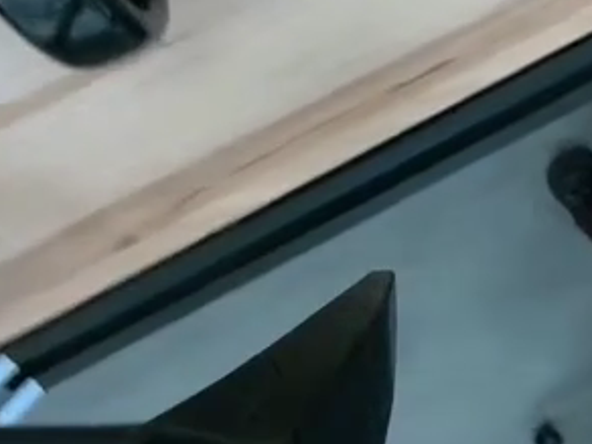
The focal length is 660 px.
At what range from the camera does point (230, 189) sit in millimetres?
212

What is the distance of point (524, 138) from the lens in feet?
0.69

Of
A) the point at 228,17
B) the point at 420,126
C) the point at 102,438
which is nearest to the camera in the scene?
the point at 102,438

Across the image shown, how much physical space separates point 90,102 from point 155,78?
1.9 cm

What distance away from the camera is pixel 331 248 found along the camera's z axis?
0.740 ft

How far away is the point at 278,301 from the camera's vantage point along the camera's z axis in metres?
0.23

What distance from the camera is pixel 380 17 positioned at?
0.19 metres

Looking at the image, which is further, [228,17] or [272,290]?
[272,290]

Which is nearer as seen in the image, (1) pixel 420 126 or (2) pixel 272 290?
(1) pixel 420 126

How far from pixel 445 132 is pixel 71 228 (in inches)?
4.60

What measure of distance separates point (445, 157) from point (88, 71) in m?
0.11

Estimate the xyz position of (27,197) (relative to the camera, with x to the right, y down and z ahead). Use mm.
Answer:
(-75, -7, 208)

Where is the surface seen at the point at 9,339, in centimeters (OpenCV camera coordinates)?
(-8.8, 3.6, 23.2)

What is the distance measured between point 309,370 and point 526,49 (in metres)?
0.16

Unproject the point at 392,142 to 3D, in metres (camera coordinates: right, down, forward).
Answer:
(0.031, -0.025, 0.208)

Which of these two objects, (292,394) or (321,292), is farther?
(321,292)

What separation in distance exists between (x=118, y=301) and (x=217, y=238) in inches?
1.48

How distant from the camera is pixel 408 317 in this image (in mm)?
248

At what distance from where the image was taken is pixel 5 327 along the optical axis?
229 mm

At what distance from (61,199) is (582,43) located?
6.55 inches

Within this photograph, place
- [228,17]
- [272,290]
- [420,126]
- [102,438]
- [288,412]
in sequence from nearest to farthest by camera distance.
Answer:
[102,438], [288,412], [228,17], [420,126], [272,290]

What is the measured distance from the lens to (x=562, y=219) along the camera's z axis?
0.23 m

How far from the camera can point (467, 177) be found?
21.7cm
